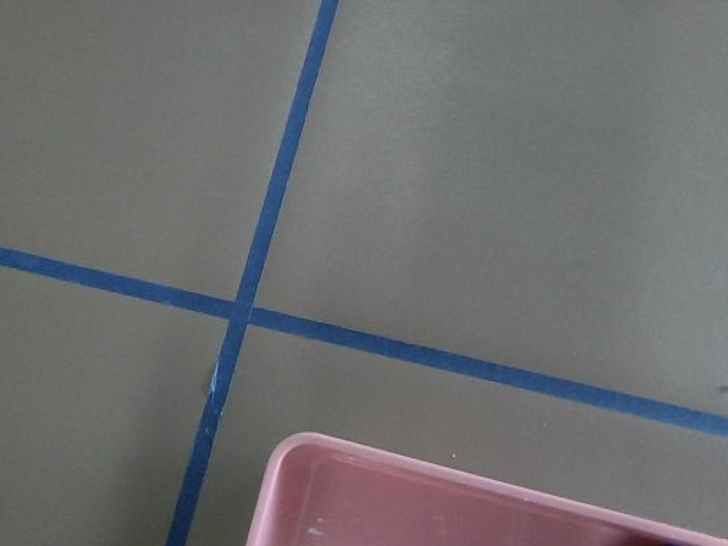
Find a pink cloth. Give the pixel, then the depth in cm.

no pink cloth in this image

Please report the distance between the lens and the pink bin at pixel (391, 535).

33.2 cm

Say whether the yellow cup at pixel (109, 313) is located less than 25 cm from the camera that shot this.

no yellow cup visible

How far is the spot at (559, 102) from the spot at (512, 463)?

20.9 cm

